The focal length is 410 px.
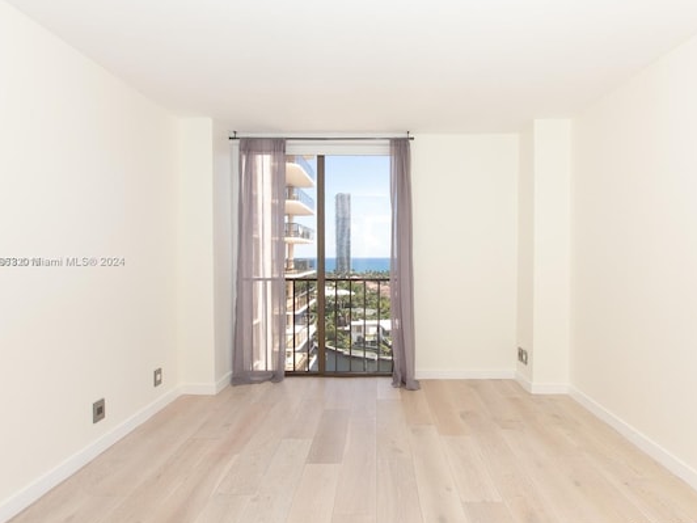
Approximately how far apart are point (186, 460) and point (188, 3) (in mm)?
2376

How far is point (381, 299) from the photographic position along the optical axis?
4216 millimetres

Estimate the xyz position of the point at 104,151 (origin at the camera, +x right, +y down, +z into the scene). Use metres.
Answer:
(-1.49, -0.68, 2.65)

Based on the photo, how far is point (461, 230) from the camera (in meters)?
3.87

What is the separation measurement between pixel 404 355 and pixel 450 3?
2.80 m

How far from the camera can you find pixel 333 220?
4059mm

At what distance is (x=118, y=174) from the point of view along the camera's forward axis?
110 inches

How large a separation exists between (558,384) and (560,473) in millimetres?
1418

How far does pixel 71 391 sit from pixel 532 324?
329 centimetres

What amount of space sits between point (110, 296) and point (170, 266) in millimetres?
808

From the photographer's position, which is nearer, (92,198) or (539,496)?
(539,496)

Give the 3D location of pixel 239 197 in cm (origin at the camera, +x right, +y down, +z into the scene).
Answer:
(-100, -60, 393)

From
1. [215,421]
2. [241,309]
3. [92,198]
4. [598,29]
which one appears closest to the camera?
[598,29]

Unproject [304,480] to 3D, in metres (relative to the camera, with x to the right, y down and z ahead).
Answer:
(-0.23, 1.16, 2.21)

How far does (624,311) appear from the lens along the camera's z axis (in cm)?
263

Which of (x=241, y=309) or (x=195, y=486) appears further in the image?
(x=241, y=309)

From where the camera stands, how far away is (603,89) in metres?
2.70

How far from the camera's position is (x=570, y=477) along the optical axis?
7.00 ft

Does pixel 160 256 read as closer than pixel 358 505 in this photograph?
No

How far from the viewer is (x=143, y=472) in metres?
2.35

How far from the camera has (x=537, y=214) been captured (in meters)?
3.43

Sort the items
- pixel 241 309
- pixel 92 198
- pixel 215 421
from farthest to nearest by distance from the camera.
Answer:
pixel 241 309 → pixel 215 421 → pixel 92 198

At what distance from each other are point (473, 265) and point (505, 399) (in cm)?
123
